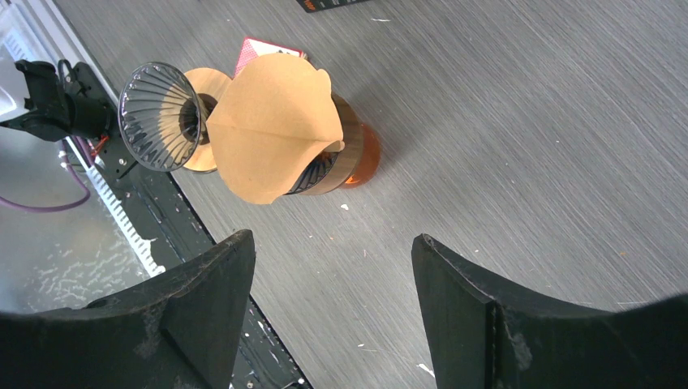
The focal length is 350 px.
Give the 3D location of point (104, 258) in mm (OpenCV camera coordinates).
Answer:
(-391, 100, 578)

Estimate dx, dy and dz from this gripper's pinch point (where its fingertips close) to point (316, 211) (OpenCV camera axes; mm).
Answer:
(-29, -1, 325)

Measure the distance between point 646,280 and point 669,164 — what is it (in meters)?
0.126

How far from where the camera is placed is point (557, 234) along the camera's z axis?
39.5 centimetres

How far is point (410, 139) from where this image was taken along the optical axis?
43.6 centimetres

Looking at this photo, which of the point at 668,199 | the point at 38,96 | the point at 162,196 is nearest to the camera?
the point at 668,199

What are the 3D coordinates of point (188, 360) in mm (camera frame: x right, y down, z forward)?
(-37, 40, 85)

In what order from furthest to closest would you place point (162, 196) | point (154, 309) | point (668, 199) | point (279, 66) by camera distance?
point (162, 196)
point (668, 199)
point (279, 66)
point (154, 309)

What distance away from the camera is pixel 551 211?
1.300 ft

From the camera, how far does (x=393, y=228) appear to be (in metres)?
0.447

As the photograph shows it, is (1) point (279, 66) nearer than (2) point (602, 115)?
Yes

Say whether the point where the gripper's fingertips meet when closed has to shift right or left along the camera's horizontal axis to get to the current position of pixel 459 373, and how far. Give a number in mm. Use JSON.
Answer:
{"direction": "right", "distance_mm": 35}

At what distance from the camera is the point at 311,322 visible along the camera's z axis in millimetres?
483

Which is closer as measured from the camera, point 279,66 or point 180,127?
point 279,66

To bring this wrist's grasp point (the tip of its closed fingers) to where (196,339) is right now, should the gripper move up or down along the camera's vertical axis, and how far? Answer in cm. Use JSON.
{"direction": "down", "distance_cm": 1.8}

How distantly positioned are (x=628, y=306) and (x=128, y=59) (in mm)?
755

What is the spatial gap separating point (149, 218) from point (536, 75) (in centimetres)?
57.1

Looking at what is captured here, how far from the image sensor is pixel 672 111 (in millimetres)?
361

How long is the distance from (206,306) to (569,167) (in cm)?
42.0

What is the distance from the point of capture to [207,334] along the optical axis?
9.7 cm

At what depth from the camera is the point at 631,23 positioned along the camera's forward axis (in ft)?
1.206

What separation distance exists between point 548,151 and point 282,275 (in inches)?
14.54

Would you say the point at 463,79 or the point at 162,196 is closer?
the point at 463,79

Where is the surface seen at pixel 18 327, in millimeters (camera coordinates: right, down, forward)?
(-40, 16, 44)

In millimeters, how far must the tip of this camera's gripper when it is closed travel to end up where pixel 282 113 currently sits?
125

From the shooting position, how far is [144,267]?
21.90 inches

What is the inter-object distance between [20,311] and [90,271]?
0.191 metres
